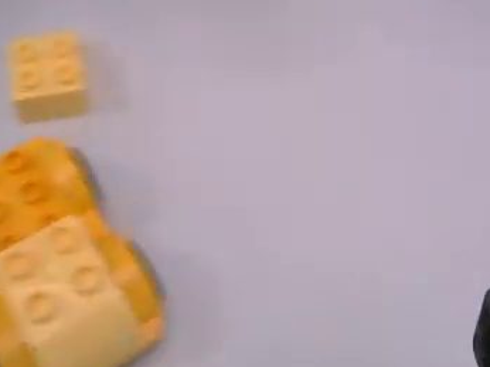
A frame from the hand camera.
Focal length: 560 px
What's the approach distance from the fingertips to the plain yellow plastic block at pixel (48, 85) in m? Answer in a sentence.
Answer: Measured along the approach axis, the fingertips are short of the plain yellow plastic block at pixel (48, 85) by 0.159m.
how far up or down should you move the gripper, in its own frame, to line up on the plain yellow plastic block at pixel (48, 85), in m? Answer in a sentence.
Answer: In the gripper frame, the vertical correction needed to align with the plain yellow plastic block at pixel (48, 85) is 0.022m down.
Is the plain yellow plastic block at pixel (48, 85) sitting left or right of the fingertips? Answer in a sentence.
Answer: Horizontally, the plain yellow plastic block at pixel (48, 85) is offset from the gripper to the left.
